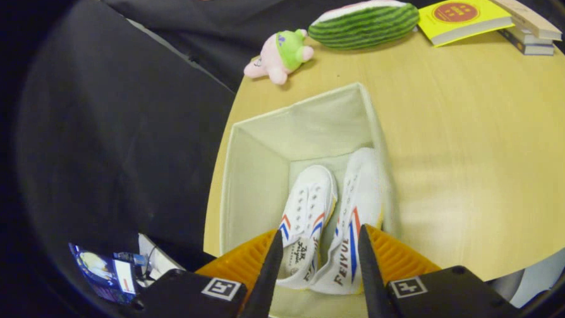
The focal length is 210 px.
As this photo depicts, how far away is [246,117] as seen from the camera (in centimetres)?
61.5

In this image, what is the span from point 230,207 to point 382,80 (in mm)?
393

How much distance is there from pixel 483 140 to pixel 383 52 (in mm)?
328

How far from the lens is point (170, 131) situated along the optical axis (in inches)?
33.38

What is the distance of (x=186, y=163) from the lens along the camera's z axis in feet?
3.036

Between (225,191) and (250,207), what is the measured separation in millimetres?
52

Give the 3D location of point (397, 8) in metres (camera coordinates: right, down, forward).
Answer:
(0.233, -0.390, 0.286)

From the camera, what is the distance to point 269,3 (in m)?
0.533

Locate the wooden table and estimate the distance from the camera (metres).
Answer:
[474,172], 0.209 metres

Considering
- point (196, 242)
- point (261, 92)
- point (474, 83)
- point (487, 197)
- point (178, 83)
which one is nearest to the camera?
point (487, 197)

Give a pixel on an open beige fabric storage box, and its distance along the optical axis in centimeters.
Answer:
(298, 109), 24.8 centimeters

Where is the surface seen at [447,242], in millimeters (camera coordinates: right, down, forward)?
(230, 144, 206)

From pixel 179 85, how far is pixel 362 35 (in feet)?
2.675

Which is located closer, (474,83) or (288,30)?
(474,83)

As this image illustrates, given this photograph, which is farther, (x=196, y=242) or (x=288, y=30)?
(x=196, y=242)

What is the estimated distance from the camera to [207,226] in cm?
52.2

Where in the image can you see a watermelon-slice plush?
(364, 24)

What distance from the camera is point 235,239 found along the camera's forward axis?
0.248 metres

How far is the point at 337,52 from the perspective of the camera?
1.581ft

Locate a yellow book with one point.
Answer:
(458, 18)

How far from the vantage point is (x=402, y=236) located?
0.836 feet
